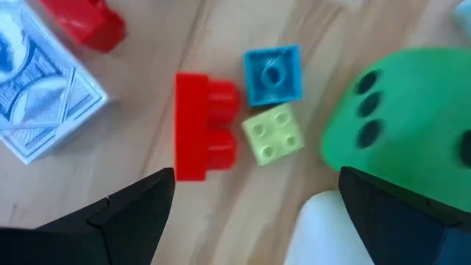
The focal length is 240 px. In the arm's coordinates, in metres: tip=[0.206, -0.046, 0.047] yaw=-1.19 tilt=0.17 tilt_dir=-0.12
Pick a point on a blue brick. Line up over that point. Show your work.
Blue brick: pixel (272, 74)
Spot straight below the gripper: (244, 144)
Error right in the image ≈ 0.015 m
Error up in the image ≈ 0.048 m
Image right, in the arm's axes = (cos(yaw), sin(yaw)) = (cos(-1.19), sin(-1.19)) = (0.372, -0.928)
Image up, in the arm's axes = (-sin(yaw), cos(yaw)) = (0.928, 0.372)
Move = error right * image right + error up * image up = 0.015 * (0.372, -0.928) + 0.048 * (0.928, 0.372) = (0.050, 0.004) m
New position = tip + move = (0.206, -0.046) + (0.050, 0.004) = (0.256, -0.042) m
Length of the move = sqrt(0.050^2 + 0.004^2) = 0.050 m
Lined up before moving (within 0.02 m)? 0.050 >= 0.02, so no
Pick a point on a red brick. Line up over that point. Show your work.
Red brick: pixel (202, 137)
Spot straight below the gripper: (244, 144)
Error right in the image ≈ -0.027 m
Error up in the image ≈ 0.013 m
Image right, in the arm's axes = (cos(yaw), sin(yaw)) = (cos(-1.19), sin(-1.19)) = (0.372, -0.928)
Image up, in the arm's axes = (-sin(yaw), cos(yaw)) = (0.928, 0.372)
Move = error right * image right + error up * image up = -0.027 * (0.372, -0.928) + 0.013 * (0.928, 0.372) = (0.002, 0.030) m
New position = tip + move = (0.206, -0.046) + (0.002, 0.030) = (0.208, -0.016) m
Length of the move = sqrt(0.002^2 + 0.030^2) = 0.030 m
Lined up before moving (within 0.02 m)? 0.030 >= 0.02, so no
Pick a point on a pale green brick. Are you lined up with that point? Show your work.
Pale green brick: pixel (273, 135)
Spot straight below the gripper: (244, 144)
Error right in the image ≈ 0.016 m
Error up in the image ≈ 0.011 m
Image right, in the arm's axes = (cos(yaw), sin(yaw)) = (cos(-1.19), sin(-1.19)) = (0.372, -0.928)
Image up, in the arm's axes = (-sin(yaw), cos(yaw)) = (0.928, 0.372)
Move = error right * image right + error up * image up = 0.016 * (0.372, -0.928) + 0.011 * (0.928, 0.372) = (0.016, -0.011) m
New position = tip + move = (0.206, -0.046) + (0.016, -0.011) = (0.222, -0.057) m
Length of the move = sqrt(0.016^2 + (-0.011)^2) = 0.019 m
Lined up (within 0.02 m)? 0.019 < 0.02, so yes
